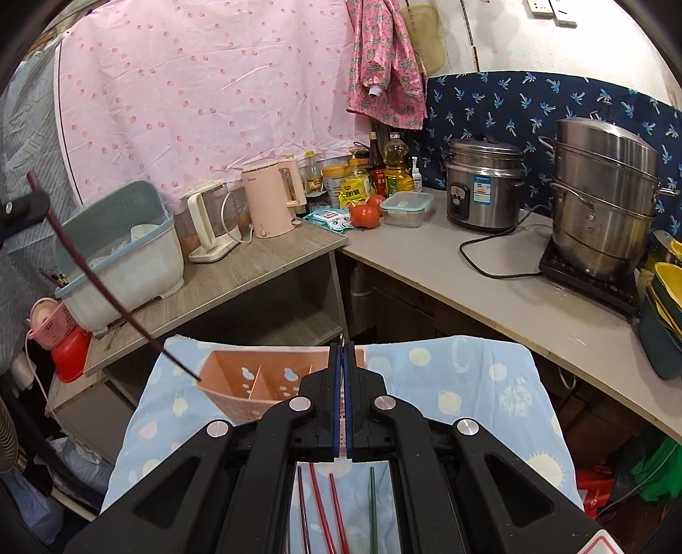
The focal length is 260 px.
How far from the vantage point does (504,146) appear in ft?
1.79

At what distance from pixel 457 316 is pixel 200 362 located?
1.692ft

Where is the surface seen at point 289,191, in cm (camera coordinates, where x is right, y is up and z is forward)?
(-16.8, 29.7, 78.2)

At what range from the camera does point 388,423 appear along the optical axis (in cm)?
6.6

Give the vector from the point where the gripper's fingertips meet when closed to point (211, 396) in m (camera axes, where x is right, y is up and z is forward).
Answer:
(-0.147, -0.084, 0.119)

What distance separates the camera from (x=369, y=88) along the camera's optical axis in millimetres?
783

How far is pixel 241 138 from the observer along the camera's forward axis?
2.497 feet

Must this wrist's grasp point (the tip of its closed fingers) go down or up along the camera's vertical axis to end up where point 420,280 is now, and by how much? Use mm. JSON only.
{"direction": "up", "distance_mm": 51}

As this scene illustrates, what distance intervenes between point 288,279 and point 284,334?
251 mm

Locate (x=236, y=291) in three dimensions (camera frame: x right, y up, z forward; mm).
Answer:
(-247, -11, 581)

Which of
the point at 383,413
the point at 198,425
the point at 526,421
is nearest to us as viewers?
the point at 383,413

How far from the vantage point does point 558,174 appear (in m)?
0.39

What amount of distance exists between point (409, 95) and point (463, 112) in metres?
0.23

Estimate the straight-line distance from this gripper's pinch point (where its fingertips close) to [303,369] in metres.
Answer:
0.17

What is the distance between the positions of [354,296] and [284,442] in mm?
897

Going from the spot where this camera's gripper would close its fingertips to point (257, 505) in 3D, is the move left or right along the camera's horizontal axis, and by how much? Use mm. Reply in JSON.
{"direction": "left", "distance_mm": 18}

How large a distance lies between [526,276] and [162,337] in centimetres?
85.7

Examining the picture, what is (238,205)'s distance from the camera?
2.832 feet

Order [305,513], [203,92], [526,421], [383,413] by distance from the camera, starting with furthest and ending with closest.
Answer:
1. [203,92]
2. [526,421]
3. [305,513]
4. [383,413]

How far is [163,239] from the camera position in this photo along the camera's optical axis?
530 millimetres

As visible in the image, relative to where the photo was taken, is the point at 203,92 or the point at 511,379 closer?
the point at 511,379

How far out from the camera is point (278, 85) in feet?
2.44

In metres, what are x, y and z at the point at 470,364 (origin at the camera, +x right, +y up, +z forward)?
(0.193, -0.118, 0.356)

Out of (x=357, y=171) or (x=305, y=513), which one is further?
(x=357, y=171)

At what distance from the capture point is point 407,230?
76.6 centimetres

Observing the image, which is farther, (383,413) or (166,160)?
(166,160)

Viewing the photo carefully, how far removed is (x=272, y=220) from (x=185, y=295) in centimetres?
35.2
